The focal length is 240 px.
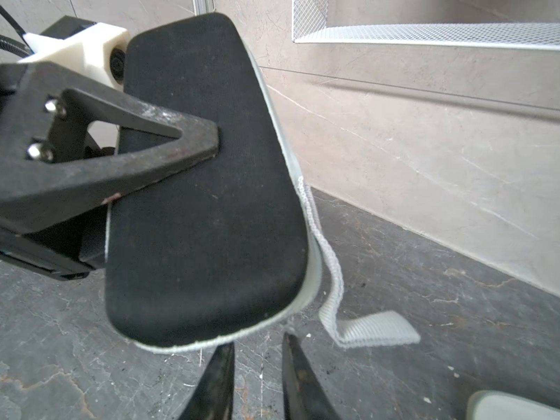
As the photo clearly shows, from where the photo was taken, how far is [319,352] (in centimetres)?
30.2

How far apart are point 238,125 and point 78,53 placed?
0.351 feet

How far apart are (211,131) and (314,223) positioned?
0.205 feet

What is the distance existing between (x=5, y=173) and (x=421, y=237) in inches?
20.97

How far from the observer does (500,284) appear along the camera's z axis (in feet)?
1.296

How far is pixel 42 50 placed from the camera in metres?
0.118

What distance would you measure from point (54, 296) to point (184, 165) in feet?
1.358

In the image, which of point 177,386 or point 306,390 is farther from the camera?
point 177,386

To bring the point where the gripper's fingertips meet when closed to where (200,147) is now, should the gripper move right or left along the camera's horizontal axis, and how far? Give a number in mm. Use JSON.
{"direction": "left", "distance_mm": 29}

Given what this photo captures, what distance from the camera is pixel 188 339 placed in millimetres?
77

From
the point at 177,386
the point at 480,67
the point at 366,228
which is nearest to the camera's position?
the point at 177,386

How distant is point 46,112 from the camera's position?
3.32 inches

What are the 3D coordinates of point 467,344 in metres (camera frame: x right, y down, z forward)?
(0.240, 0.162, 0.324)

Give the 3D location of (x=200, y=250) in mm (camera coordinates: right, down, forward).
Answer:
(-30, 14, 86)

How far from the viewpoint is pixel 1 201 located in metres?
0.064

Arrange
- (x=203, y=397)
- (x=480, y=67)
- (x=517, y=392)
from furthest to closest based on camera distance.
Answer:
(x=480, y=67), (x=517, y=392), (x=203, y=397)

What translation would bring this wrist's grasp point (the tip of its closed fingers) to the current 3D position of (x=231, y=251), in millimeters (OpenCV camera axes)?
(-11, -36, -8)

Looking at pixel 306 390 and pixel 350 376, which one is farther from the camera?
pixel 350 376

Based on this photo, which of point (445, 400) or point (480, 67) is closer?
point (445, 400)

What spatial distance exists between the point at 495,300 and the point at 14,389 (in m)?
0.643

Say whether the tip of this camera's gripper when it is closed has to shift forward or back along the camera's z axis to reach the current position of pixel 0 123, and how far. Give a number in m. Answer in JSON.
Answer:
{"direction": "back", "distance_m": 0.020}

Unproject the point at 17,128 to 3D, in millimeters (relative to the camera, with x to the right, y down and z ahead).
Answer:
(-93, -27, 76)

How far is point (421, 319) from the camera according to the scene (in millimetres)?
345

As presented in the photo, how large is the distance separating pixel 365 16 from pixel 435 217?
1.126 ft

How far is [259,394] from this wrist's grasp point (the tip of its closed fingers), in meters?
0.224

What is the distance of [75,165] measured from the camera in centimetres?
8.0

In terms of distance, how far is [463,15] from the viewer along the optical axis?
1.087 feet
